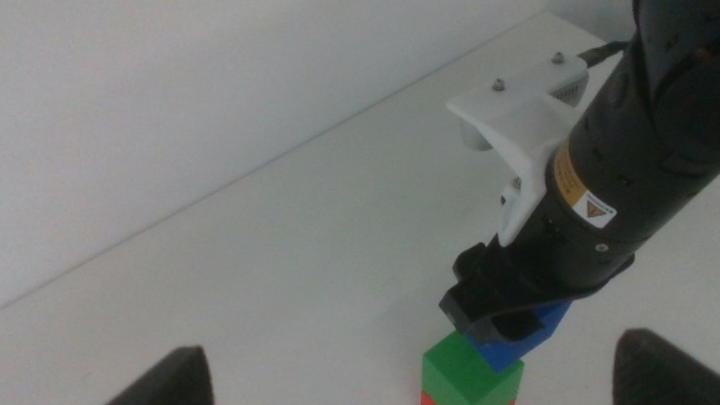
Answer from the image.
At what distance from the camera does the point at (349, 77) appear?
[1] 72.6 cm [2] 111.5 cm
[1] 72.6 cm
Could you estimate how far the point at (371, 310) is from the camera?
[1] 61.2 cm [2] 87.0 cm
[1] 61.2 cm
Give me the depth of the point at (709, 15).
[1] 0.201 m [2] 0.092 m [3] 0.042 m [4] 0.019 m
[1] 0.201 m
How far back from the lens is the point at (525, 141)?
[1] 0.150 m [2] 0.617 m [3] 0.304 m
[3] 0.304 m
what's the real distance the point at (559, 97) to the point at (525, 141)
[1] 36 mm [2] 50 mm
[2] 50 mm
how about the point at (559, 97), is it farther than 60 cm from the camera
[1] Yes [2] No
[2] No
